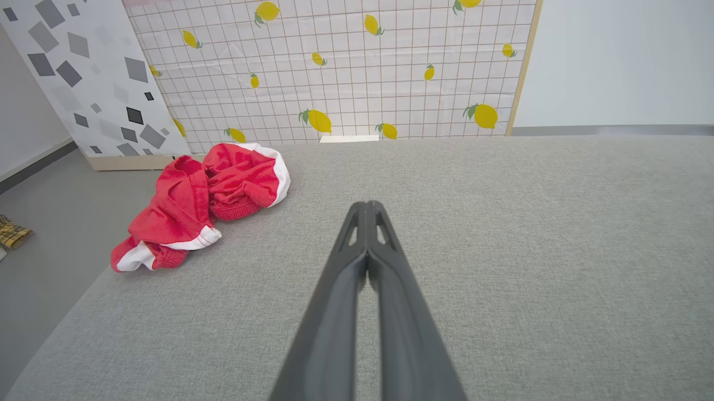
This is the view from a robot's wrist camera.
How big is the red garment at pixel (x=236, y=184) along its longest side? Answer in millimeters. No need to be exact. 214 millimetres.
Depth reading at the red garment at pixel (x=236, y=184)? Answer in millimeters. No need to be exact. The camera is 330 millimetres from the red garment at pixel (x=236, y=184).
